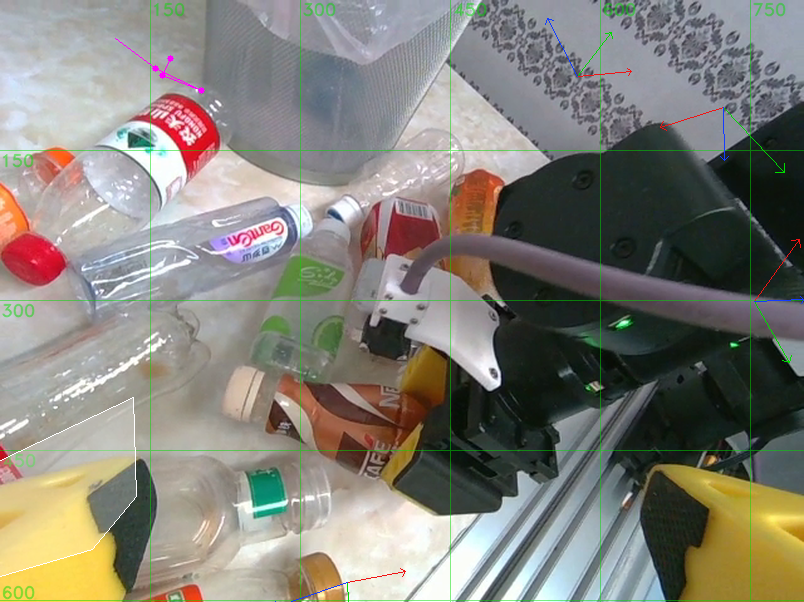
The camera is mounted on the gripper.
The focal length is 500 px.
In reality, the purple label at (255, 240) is 24 mm wide.
